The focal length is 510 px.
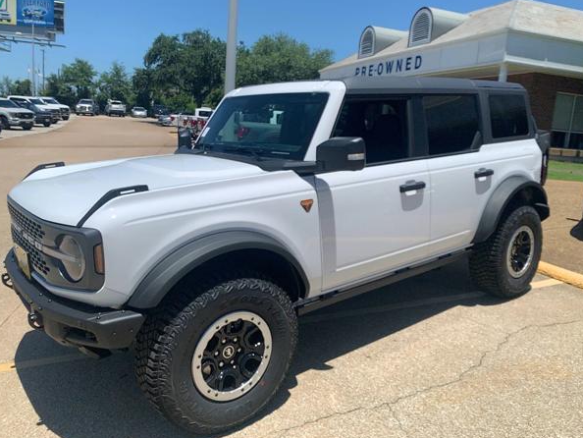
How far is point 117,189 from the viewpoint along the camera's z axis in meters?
2.59

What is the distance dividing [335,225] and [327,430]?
1.21 meters

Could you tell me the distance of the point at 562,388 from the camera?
3316 millimetres

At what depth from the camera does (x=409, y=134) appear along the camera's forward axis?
3833mm

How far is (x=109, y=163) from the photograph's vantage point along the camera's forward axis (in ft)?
12.6

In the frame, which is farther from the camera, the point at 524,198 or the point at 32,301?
the point at 524,198

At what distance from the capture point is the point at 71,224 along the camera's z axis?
8.09ft

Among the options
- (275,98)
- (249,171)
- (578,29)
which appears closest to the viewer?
(249,171)

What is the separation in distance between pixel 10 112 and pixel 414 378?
33167mm

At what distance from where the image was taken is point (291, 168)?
10.2 feet

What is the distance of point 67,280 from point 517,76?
21.4 meters

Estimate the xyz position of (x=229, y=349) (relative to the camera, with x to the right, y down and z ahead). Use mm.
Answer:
(-342, 712, 2803)

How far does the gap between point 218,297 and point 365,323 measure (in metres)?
1.97

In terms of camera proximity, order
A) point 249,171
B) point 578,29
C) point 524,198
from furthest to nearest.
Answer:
1. point 578,29
2. point 524,198
3. point 249,171

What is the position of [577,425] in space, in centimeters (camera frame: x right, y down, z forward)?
(163, 118, 293)

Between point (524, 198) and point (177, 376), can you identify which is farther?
point (524, 198)

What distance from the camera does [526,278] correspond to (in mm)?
4837

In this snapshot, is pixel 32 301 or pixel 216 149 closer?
pixel 32 301

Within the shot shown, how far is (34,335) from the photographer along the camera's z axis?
3966mm

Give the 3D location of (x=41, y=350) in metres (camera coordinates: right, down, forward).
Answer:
(-1.84, 0.96, 3.75)

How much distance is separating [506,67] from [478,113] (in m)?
15.8

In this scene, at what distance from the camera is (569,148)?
831 inches

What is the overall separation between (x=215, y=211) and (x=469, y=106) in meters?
2.70
